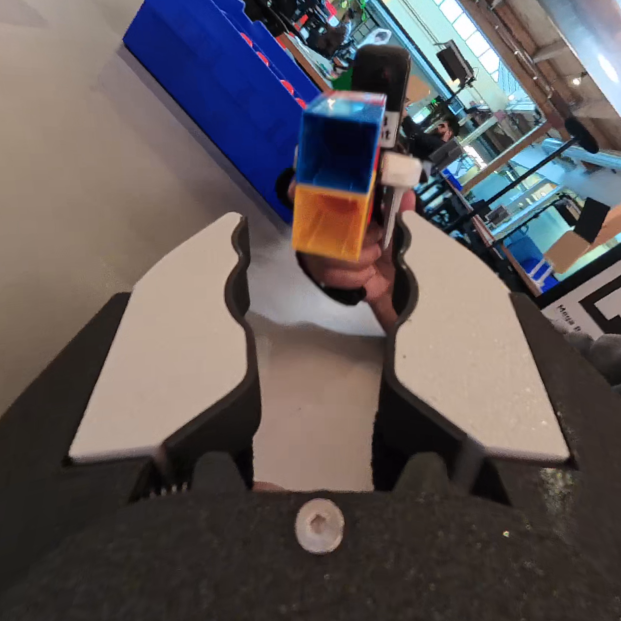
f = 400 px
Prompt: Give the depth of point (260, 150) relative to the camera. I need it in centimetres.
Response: 41.6 cm

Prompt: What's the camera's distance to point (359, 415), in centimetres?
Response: 34.8 cm

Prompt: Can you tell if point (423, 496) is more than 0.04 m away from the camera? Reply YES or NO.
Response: YES

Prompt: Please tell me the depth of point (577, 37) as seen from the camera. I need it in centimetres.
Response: 328.4 cm

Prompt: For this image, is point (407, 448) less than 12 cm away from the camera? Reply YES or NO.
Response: YES

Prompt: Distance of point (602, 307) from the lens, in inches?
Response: 27.2 in

